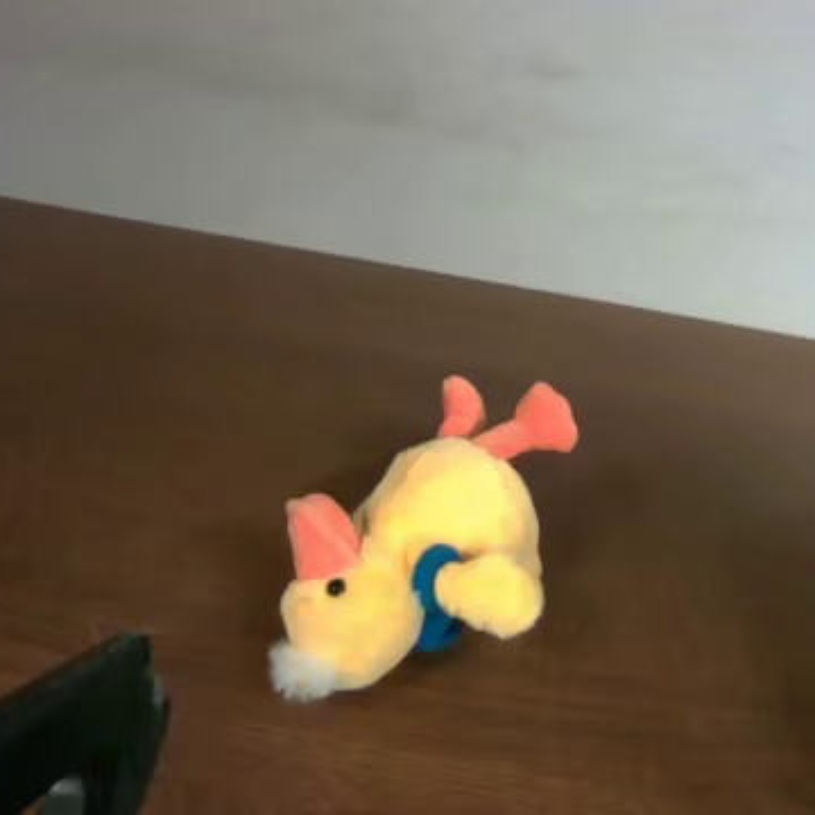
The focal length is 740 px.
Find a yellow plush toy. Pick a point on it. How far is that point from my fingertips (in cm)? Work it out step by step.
Where the fingertips would meet: at (511, 669), depth ≈ 9.5 cm
Yellow plush toy: at (417, 567), depth ≈ 26.6 cm
Ahead = object depth - fingertip depth = 26.6 - 9.5 = 17.1 cm
Right of the fingertips ≈ -3.6 cm
Down from the fingertips ≈ 2.3 cm
Straight-line distance = √(ahead² + right² + down²) = √(17.1² + (-3.6)² + 2.3²) = 17.6 cm
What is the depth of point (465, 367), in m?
0.486
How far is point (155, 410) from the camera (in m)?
0.396
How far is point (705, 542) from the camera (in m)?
0.373
